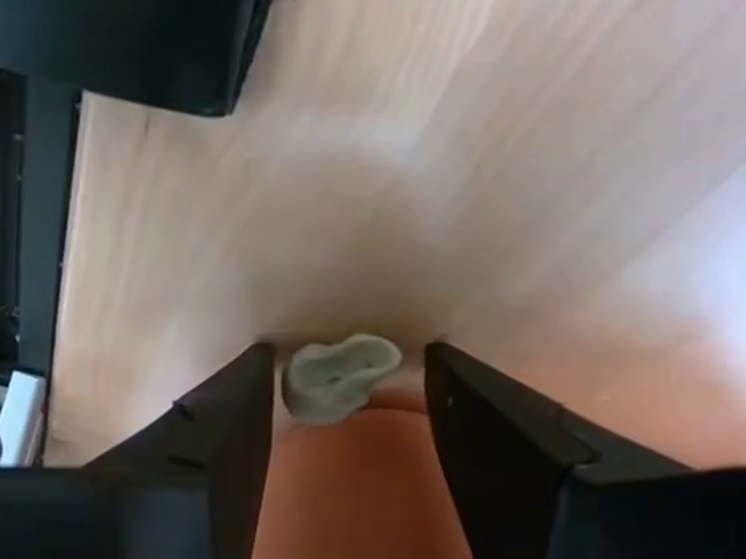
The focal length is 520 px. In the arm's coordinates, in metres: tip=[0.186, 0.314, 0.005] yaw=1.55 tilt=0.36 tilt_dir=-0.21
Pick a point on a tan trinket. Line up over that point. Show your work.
Tan trinket: at (340, 376)
Where the gripper would land: (347, 360)
Offset right in the image: about -0.001 m
Offset up in the image: about 0.002 m
Image right, in the arm's axes = (cos(yaw), sin(yaw)) = (cos(1.55), sin(1.55)) = (0.021, 1.000)
Image up, in the arm's axes = (-sin(yaw), cos(yaw)) = (-1.000, 0.021)
Move = offset right * image right + offset up * image up = -0.001 * (0.021, 1.000) + 0.002 * (-1.000, 0.021) = (-0.002, -0.001) m
Target = tip + move = (0.186, 0.314) + (-0.002, -0.001) = (0.184, 0.313) m
Length of the move = sqrt((-0.002)^2 + (-0.001)^2) = 0.002 m
Lined up before the move (within 0.02 m)? 0.002 < 0.02, so yes
